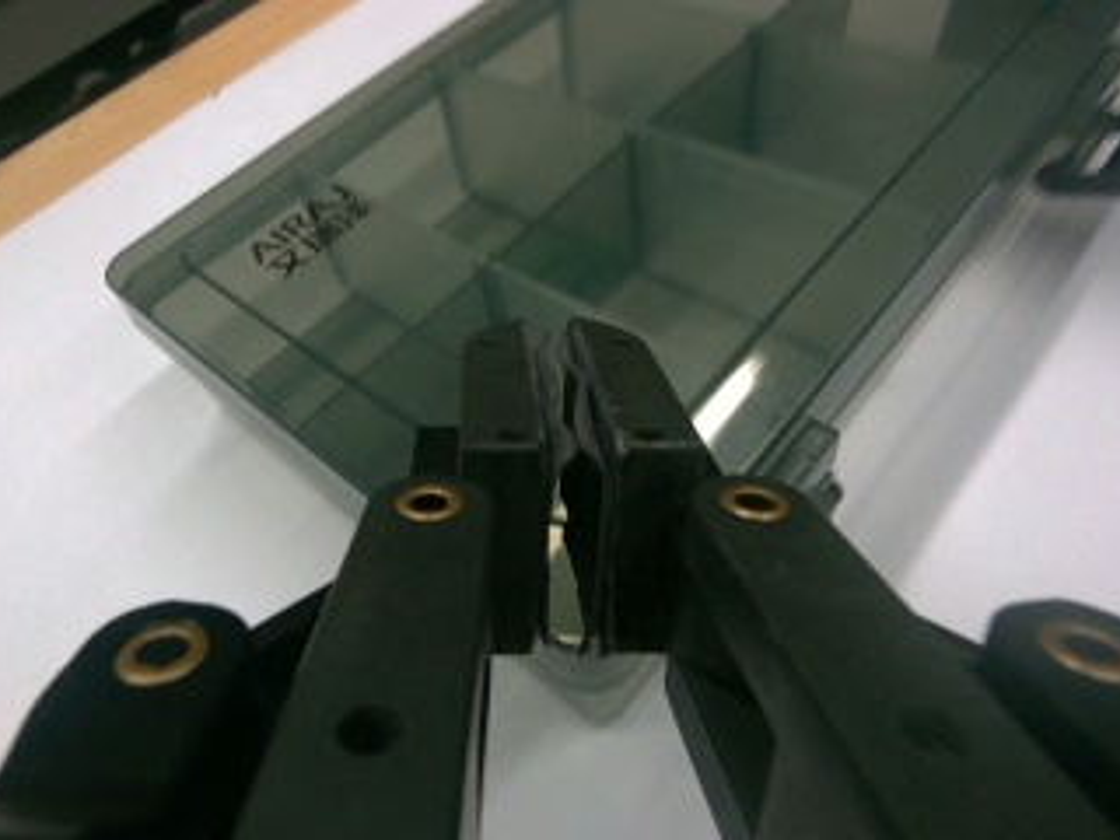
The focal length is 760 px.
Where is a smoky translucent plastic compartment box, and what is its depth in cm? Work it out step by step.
Pixel: (715, 173)
Opposite edges: (112, 263), (993, 213)
Size in the image = sqrt((993 - 112)**2 + (263 - 213)**2) = 882 px
Real size ~ 17.7 cm
Distance = focal length * real size / size in the image = 760 * 17.7 / 882 = 15.3 cm
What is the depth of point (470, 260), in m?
0.149
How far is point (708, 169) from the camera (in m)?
0.157
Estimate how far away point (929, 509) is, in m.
0.146
